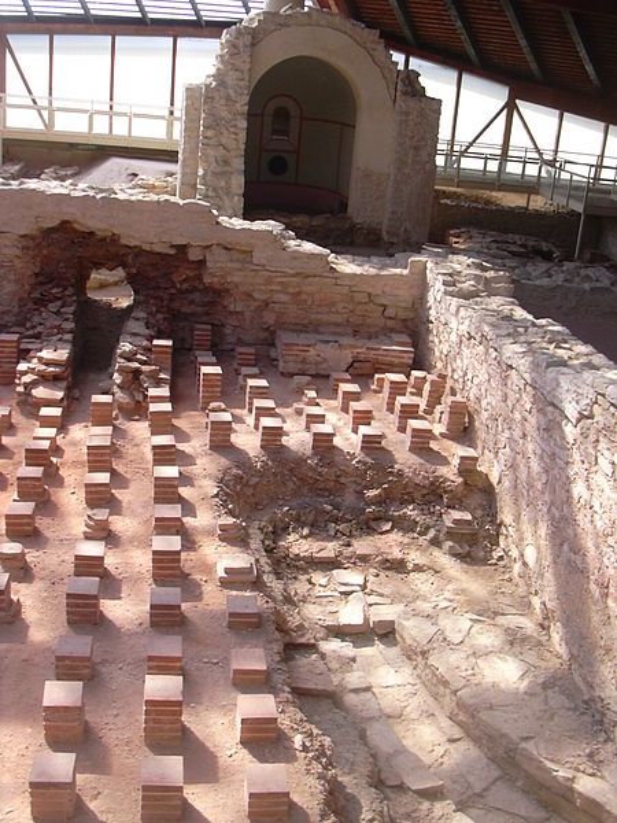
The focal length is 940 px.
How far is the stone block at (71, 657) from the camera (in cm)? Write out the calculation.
Endpoints: (74, 634), (74, 680)
True size ≈ 24.3 cm
Size in the image = 680 - 634 = 46 px
Distance = focal length × true size / size in the image = 940 × 24.3 / 46 = 496.6 cm
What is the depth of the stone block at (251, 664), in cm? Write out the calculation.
Endpoints: (248, 647), (248, 685)
True size ≈ 20.8 cm
Size in the image = 685 - 647 = 38 px
Distance = focal length × true size / size in the image = 940 × 20.8 / 38 = 514.5 cm
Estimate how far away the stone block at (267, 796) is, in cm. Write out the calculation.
Endpoints: (267, 763), (267, 822)
True size ≈ 26.5 cm
Size in the image = 822 - 763 = 59 px
Distance = focal length × true size / size in the image = 940 × 26.5 / 59 = 422.2 cm
